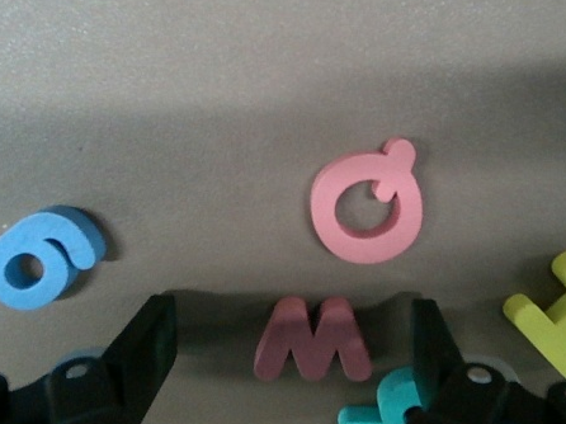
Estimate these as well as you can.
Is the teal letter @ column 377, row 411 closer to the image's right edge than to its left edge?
yes
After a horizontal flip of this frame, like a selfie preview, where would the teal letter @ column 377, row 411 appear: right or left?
left
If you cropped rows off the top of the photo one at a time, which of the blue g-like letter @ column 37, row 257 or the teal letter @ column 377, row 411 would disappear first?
the blue g-like letter
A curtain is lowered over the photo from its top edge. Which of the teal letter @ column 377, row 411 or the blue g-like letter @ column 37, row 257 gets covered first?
the blue g-like letter
